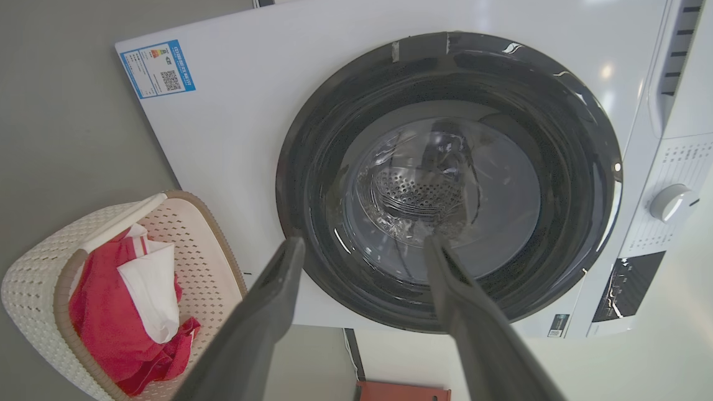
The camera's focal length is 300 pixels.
the point at (140,272) depth value = 41.0 centimetres
basket position in the image = (39,277)
straight-line distance the point at (493,185) to the point at (409,263) = 22.7 centimetres
